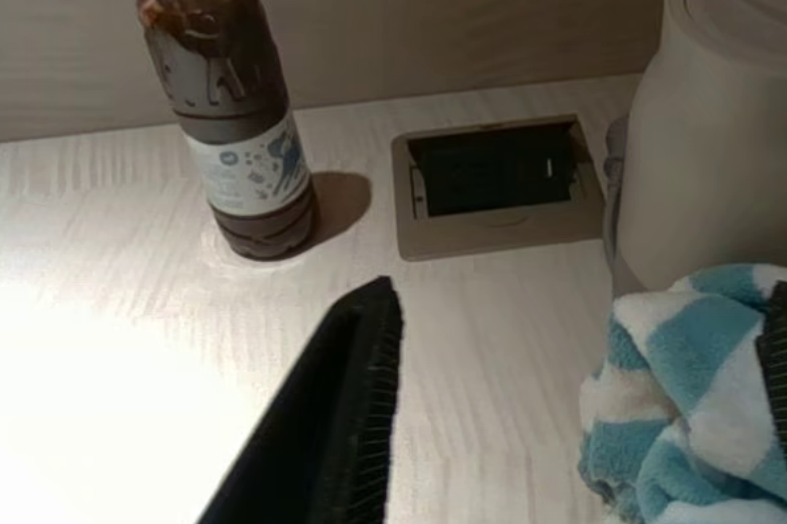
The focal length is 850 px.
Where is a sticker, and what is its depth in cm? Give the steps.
Location: (254, 170)
Edges: (205, 180), (304, 157)
Size in pixels = √((304 − 205)² + (180 − 157)²) = 102 px
Real size ≈ 5.8 cm
Depth = focal length × real size ÷ size in pixels = 850 × 5.8 ÷ 102 = 48.3 cm
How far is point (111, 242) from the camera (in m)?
0.561
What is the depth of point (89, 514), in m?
0.429
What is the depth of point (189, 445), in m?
0.454
